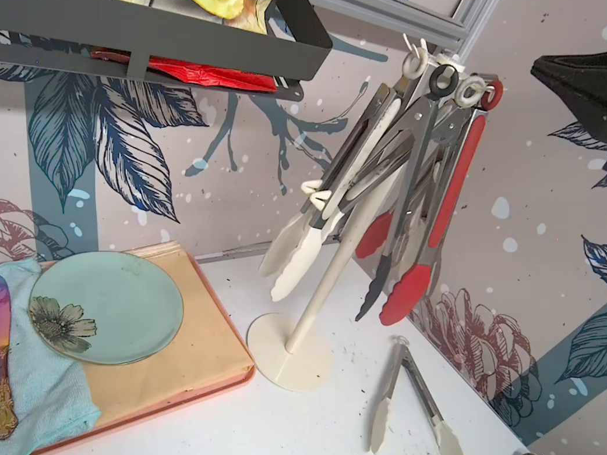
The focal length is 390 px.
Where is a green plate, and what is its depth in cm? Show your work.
Pixel: (105, 300)
Endpoints: (31, 295), (182, 320)
Size in pixels = √((182 − 31)² + (320 − 295)²) = 153 px
True size ≈ 19.7 cm
Distance = focal length × true size / size in pixels = 390 × 19.7 / 153 = 50.2 cm
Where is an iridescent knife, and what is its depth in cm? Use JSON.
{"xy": [4, 421], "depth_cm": 40.5}
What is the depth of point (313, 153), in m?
0.768
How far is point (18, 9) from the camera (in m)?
0.252
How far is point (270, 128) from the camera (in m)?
0.677
